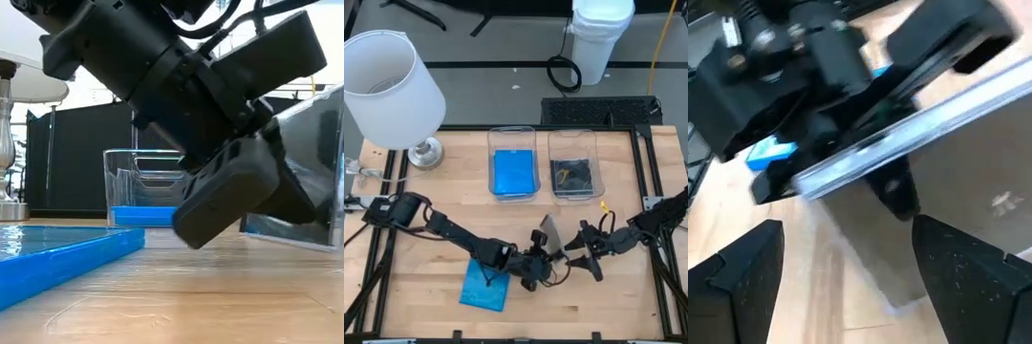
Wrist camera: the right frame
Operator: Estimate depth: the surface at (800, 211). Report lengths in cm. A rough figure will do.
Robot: 26 centimeters
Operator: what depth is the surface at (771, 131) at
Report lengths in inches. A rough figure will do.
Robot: 7 inches
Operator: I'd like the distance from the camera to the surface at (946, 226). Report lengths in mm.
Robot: 100 millimeters
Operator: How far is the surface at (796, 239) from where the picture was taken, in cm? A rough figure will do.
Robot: 24 centimeters
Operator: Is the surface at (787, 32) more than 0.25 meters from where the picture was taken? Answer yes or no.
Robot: no
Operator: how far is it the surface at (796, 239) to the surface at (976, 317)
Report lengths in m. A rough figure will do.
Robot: 0.19 meters
